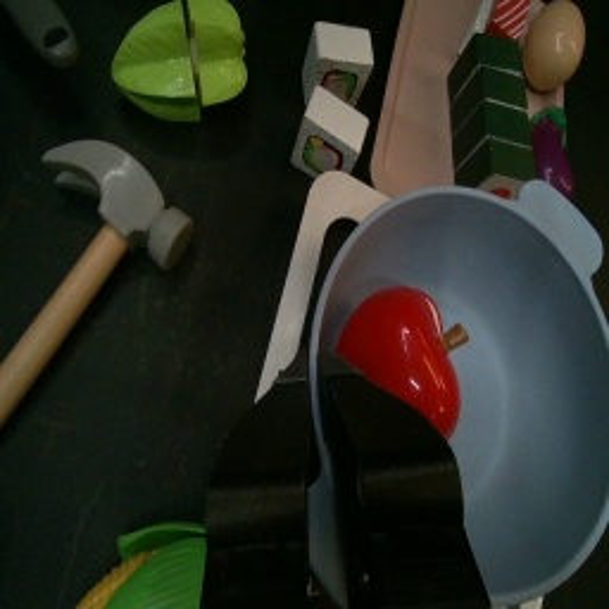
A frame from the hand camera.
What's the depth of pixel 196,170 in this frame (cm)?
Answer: It's about 23.0 cm away.
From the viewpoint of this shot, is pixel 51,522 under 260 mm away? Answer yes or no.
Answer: yes
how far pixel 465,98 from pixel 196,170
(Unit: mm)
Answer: roughly 198 mm
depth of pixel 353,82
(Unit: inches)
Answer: About 9.7 in.
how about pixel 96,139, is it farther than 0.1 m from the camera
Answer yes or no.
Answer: yes
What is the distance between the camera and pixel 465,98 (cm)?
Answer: Pixel 465,98 sits about 27.4 cm away.
